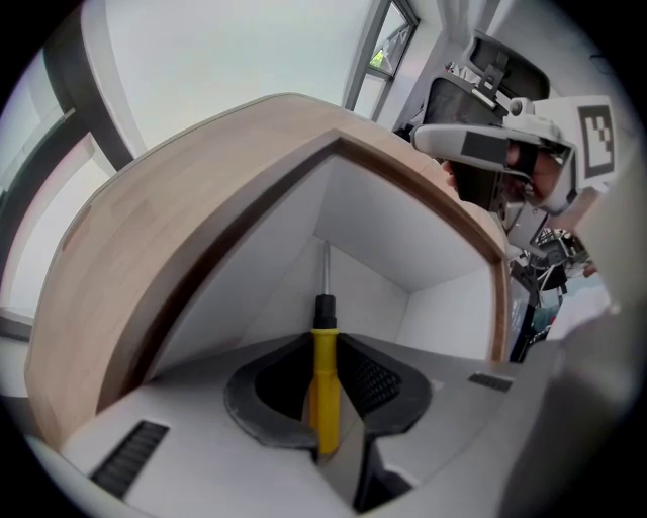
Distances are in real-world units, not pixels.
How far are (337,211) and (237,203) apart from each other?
7.4 centimetres

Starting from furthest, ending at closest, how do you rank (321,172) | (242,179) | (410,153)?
(410,153), (242,179), (321,172)

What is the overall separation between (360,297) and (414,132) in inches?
6.06

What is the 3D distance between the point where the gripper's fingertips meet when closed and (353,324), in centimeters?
1.9

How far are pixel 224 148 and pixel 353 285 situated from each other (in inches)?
10.65

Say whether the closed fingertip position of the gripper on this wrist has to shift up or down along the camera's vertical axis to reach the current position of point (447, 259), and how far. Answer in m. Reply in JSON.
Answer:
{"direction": "up", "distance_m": 0.053}

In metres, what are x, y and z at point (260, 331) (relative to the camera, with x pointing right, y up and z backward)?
(-0.047, -0.055, -0.105)

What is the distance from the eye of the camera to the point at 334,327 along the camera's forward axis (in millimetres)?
105

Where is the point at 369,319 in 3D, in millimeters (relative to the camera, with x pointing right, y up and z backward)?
(40, -51, -122)

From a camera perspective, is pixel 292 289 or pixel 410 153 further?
pixel 410 153

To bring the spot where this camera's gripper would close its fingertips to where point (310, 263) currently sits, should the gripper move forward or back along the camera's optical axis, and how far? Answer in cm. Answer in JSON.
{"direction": "forward", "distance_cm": 2.2}

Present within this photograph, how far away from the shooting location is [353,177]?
74 millimetres

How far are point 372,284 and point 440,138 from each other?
0.14 m

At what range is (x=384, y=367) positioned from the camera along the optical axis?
0.05 m

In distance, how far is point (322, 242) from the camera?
140 millimetres

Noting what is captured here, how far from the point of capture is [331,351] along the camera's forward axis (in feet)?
0.33

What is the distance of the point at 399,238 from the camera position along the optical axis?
92 millimetres

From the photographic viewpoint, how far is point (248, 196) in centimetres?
4.1

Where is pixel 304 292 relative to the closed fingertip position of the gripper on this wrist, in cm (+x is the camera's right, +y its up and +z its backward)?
(-2.2, 2.6, -1.2)

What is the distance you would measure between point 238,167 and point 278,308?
7.32 inches

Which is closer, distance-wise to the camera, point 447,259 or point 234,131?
point 447,259

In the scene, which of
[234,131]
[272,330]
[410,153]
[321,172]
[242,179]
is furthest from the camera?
[410,153]

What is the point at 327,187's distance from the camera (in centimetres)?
8.8

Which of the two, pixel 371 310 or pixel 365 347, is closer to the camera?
pixel 365 347

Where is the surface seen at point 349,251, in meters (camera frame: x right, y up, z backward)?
(0.024, 0.007, -0.135)

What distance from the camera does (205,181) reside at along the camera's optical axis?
0.501 ft
